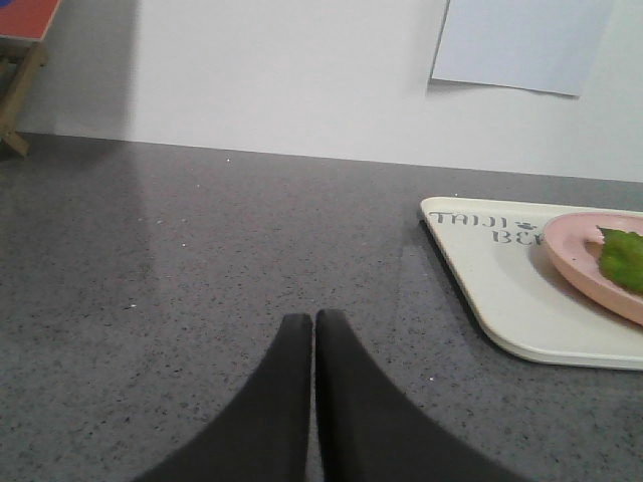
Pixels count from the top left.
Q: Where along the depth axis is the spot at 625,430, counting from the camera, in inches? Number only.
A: 10.2
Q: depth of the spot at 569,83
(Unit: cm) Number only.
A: 67.5
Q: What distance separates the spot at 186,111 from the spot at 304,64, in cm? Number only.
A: 17.7
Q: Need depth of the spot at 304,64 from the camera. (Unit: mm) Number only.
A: 671
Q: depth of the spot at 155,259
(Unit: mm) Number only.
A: 383
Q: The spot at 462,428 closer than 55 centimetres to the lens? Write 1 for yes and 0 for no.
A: 1
